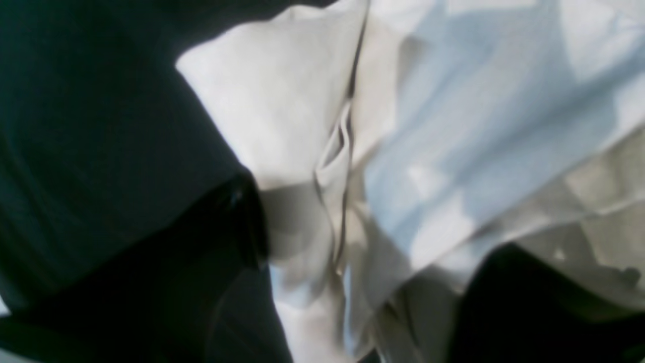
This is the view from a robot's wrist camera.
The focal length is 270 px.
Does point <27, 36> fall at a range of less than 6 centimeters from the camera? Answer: no
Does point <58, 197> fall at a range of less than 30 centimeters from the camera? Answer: yes
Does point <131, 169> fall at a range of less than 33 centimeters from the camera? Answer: yes
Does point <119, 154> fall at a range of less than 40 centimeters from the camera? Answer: yes
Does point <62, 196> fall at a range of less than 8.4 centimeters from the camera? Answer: no
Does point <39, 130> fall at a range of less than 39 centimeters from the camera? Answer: yes
